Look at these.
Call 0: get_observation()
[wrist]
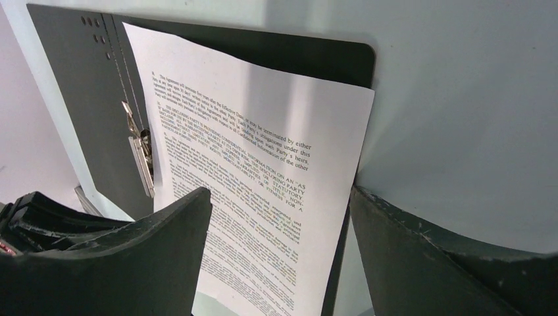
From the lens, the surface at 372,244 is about 4.5 inches away.
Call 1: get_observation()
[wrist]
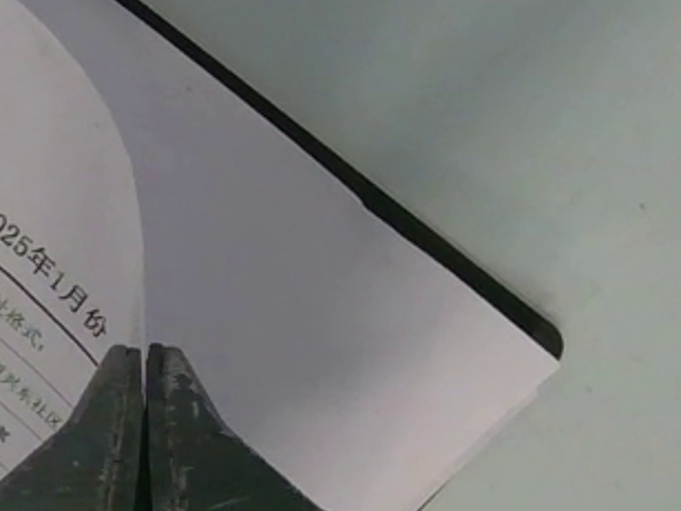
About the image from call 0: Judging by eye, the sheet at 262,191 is 8.0 inches from the camera.
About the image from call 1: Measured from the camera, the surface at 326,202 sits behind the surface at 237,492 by 3.3 inches.
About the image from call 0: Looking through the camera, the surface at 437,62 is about 4.0 inches away.
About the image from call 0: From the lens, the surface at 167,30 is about 7.7 inches away.
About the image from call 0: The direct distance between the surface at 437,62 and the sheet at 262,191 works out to 5.3 inches.
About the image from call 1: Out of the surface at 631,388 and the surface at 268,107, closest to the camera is the surface at 268,107.
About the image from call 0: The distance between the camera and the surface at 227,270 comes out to 11.9 inches.
